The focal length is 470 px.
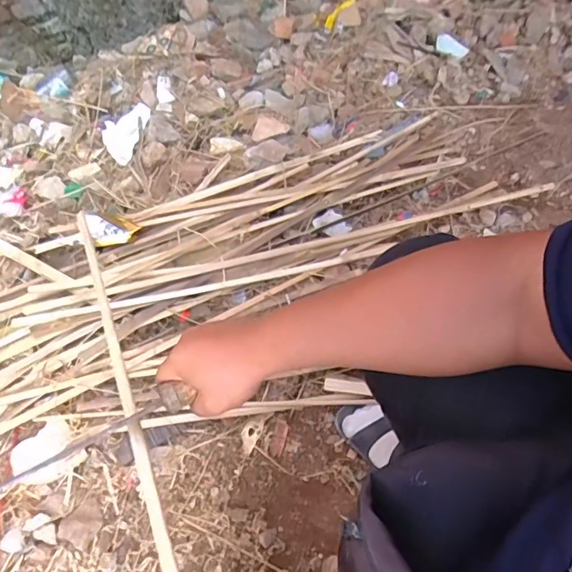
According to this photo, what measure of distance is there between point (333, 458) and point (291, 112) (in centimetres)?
79.7

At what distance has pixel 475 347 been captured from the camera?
14.15 inches

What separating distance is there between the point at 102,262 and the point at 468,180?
80.6cm

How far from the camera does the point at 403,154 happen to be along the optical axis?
104.6cm

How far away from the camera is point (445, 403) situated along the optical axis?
432mm

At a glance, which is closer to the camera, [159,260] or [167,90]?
[159,260]

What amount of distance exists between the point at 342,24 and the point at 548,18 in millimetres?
560

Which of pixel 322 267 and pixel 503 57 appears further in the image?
pixel 503 57

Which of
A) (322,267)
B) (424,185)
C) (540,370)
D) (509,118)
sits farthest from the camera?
(509,118)

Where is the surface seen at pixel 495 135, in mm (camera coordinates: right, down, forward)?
(491, -354, 1102)

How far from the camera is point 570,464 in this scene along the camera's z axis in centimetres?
35.1

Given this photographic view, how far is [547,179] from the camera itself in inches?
39.77

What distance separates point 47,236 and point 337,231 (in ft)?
2.018

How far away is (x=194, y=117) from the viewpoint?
1195mm

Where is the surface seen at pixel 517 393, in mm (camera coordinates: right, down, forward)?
(189, 87, 384)

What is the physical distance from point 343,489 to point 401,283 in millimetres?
501

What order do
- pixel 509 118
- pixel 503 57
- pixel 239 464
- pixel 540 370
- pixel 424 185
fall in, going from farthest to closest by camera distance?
pixel 503 57
pixel 509 118
pixel 424 185
pixel 239 464
pixel 540 370

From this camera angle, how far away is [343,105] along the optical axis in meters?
1.141

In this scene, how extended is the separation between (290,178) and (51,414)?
2.135 ft

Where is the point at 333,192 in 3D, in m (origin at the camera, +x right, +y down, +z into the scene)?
(0.100, -0.194, 0.979)

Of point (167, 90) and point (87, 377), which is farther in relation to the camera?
point (167, 90)

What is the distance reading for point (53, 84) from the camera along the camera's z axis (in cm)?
128.7

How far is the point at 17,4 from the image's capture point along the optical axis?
1.222 metres
